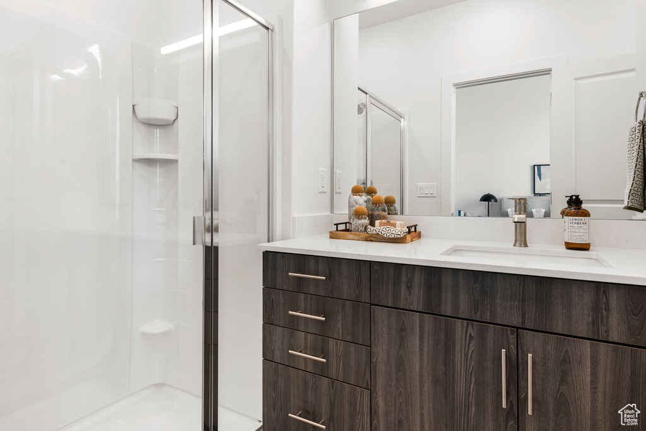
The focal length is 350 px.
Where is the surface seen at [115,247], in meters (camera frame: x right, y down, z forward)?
(-0.80, 0.12, 1.36)

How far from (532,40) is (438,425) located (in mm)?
1526

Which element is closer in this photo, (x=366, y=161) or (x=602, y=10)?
(x=602, y=10)

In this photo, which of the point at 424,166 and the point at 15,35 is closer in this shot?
the point at 15,35

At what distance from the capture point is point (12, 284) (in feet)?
3.56

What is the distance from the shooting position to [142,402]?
4.54 ft

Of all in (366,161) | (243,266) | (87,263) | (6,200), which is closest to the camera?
(6,200)

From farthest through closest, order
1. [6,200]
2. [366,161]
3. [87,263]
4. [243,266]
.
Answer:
[366,161]
[243,266]
[87,263]
[6,200]

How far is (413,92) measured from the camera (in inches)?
68.9

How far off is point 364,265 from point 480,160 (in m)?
0.79

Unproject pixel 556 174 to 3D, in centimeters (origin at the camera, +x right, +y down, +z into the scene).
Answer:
(95, -17, 143)

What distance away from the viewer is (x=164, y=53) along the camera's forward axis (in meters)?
1.40

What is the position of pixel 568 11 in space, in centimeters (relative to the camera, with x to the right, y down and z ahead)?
(98, -81, 140)

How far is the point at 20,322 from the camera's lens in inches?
43.6

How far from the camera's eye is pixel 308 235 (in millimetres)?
1755

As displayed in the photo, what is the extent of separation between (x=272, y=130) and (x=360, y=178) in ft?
1.80

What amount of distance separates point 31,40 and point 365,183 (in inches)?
57.4

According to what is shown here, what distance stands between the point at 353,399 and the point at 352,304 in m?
0.34

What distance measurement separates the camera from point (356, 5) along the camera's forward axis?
1883 mm

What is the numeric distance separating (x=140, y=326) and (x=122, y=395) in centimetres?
26

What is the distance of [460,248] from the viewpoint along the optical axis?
4.83ft

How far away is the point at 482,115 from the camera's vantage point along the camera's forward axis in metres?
1.58
